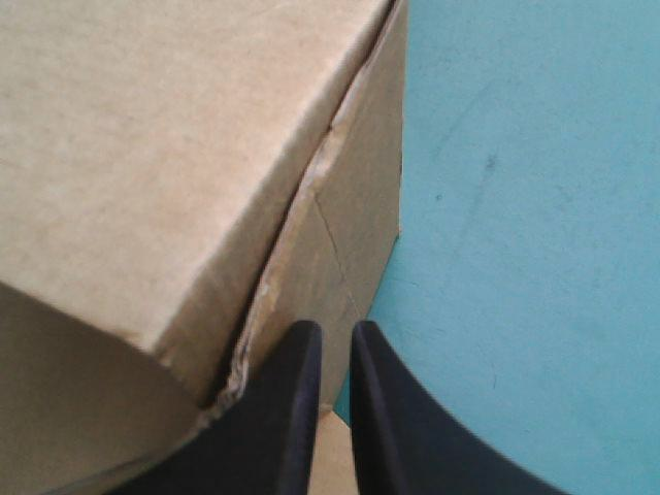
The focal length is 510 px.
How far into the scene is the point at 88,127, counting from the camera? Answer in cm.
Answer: Roughly 9.4 cm.
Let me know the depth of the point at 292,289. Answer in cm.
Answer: Its depth is about 11.3 cm.
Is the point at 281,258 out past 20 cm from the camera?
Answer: Nope
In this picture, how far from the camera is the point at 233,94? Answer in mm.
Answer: About 97 mm from the camera.
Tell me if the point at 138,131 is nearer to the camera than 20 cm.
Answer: Yep
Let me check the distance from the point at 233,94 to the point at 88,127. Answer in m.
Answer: 0.027 m
